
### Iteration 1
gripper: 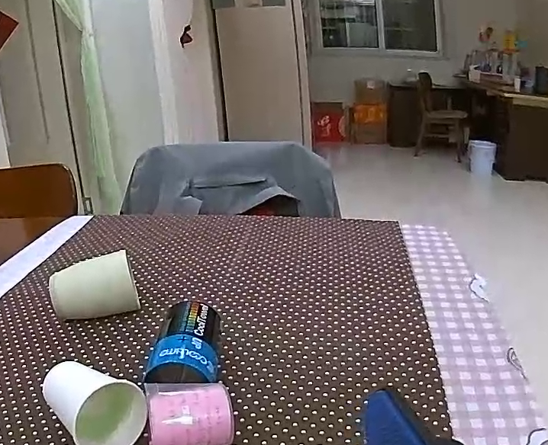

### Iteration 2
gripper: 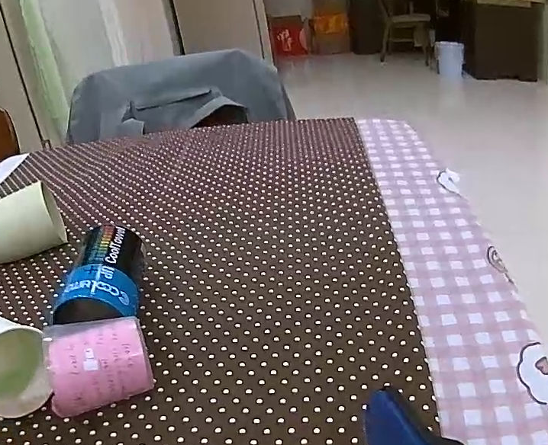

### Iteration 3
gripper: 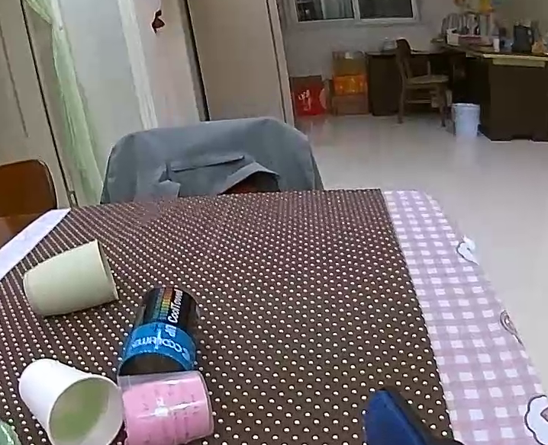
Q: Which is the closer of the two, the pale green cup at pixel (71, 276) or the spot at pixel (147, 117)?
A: the pale green cup at pixel (71, 276)
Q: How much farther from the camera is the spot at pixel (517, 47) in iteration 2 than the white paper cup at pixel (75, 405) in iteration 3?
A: 2.968 m
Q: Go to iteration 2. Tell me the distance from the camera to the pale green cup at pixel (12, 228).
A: roughly 0.457 m
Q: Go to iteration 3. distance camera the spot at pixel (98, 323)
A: roughly 0.517 m
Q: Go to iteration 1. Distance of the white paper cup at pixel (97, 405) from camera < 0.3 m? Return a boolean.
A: false
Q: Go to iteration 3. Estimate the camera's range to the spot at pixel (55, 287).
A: roughly 0.510 m
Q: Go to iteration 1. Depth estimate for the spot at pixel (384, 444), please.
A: roughly 0.103 m
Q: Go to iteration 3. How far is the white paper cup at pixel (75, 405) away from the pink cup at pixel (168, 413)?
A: roughly 0.089 m
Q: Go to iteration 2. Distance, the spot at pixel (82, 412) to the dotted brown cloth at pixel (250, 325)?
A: roughly 0.149 m
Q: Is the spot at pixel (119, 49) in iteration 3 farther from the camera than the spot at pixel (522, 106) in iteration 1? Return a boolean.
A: false
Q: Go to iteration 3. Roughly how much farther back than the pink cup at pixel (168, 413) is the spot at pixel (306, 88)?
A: roughly 4.387 m
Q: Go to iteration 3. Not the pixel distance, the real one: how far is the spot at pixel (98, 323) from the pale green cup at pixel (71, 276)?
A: roughly 0.065 m
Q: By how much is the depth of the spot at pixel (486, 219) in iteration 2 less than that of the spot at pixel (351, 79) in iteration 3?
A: 2.937 m
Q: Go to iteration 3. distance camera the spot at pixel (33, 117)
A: roughly 2.270 m
